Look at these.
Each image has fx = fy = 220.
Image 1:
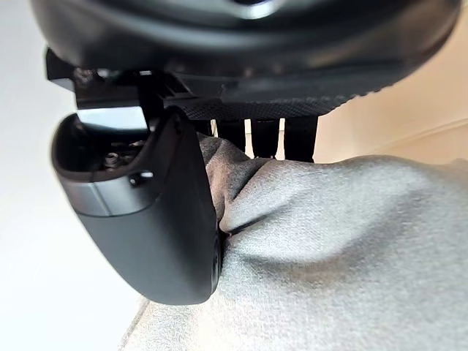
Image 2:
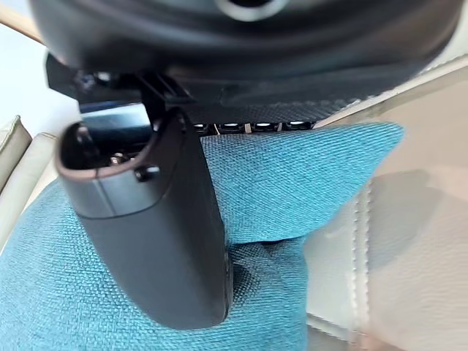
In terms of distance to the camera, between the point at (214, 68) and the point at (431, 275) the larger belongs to the point at (431, 275).
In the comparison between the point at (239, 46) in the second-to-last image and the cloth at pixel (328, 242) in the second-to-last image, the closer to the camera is the point at (239, 46) in the second-to-last image.
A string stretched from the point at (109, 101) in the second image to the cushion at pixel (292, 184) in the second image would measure 6.7 cm.
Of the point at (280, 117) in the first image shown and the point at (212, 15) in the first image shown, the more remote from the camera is the point at (280, 117) in the first image shown.
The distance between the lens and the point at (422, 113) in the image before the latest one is 38.4 cm.
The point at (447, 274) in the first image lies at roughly 7.9 cm from the camera.
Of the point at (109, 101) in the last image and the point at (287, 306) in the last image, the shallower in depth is the point at (109, 101) in the last image.
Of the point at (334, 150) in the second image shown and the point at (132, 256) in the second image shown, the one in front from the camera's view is the point at (132, 256) in the second image shown.
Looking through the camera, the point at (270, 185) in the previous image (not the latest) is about 8.3 cm away.
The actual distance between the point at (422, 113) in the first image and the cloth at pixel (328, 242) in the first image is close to 43.8 cm.
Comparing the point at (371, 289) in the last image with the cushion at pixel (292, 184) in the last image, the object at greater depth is the point at (371, 289) in the last image.
